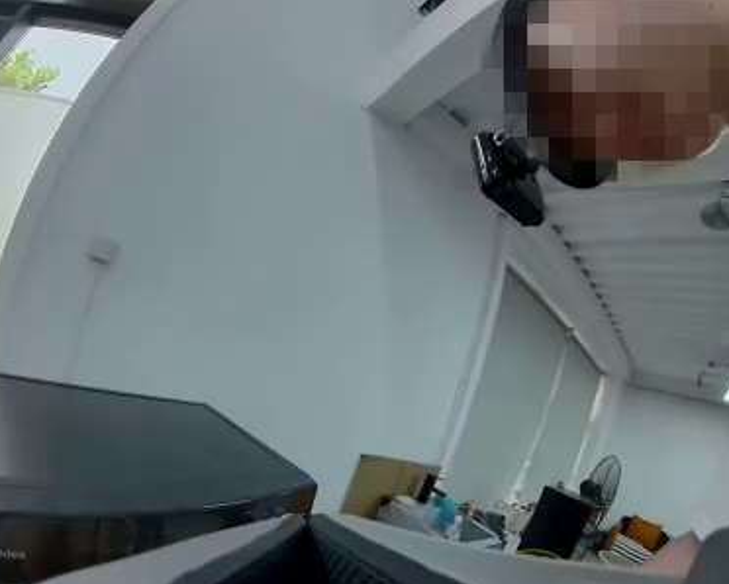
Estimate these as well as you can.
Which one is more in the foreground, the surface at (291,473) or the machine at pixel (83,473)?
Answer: the machine at pixel (83,473)
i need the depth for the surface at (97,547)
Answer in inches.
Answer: approximately 5.9 in
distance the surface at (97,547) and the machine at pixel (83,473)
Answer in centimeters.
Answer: approximately 10.7 cm
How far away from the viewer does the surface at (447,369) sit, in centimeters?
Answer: approximately 173.1 cm
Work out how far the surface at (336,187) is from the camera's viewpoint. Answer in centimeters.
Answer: approximately 139.4 cm
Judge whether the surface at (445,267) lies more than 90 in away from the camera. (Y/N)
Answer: N
